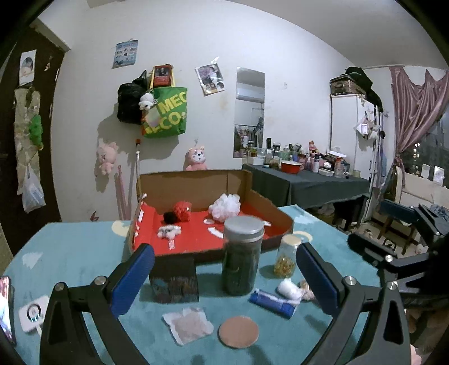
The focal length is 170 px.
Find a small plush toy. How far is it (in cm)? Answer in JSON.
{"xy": [106, 152], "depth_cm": 106.9}
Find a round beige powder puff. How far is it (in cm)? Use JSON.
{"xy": [237, 332], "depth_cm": 17.5}
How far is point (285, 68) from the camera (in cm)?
138.1
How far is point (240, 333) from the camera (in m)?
0.174
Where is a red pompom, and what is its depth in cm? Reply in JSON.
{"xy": [183, 208], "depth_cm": 47.3}
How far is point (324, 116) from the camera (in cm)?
170.4
